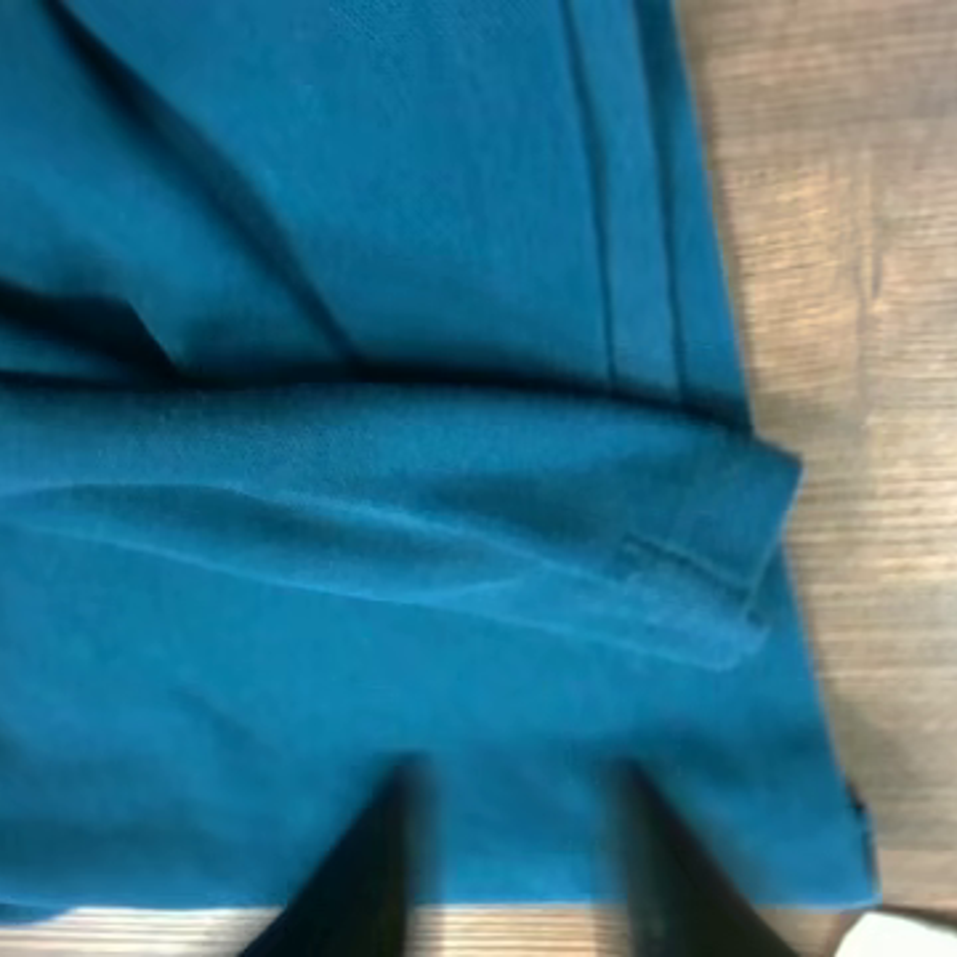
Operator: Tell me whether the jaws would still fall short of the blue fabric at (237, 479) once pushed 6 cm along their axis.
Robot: yes
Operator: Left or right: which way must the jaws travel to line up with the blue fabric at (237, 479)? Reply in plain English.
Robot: For alignment with the blue fabric at (237, 479), the direction of travel is left.
